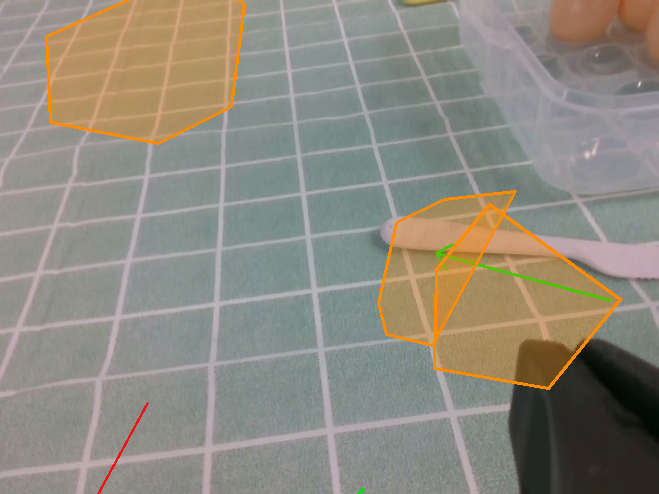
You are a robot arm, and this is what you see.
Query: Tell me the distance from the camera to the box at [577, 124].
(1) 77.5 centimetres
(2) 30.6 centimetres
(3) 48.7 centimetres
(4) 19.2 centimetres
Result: (2)
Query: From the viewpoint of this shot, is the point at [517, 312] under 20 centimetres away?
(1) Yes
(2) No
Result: (2)
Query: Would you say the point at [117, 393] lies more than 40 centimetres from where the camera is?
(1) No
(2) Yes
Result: (1)
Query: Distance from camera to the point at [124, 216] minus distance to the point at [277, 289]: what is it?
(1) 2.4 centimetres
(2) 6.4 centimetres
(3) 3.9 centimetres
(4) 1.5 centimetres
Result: (2)
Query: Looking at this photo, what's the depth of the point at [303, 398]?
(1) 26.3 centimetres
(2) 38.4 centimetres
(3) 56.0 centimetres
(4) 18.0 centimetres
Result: (1)
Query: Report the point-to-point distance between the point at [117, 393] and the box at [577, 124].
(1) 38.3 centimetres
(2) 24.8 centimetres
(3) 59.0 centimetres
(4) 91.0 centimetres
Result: (2)
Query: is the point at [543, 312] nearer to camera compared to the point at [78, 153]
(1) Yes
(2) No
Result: (1)
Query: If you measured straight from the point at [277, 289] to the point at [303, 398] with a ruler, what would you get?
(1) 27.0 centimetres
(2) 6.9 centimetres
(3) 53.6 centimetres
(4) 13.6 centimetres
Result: (2)
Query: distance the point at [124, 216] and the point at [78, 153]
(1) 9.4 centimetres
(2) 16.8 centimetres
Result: (1)
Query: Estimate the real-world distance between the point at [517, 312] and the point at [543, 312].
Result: 1.1 centimetres.
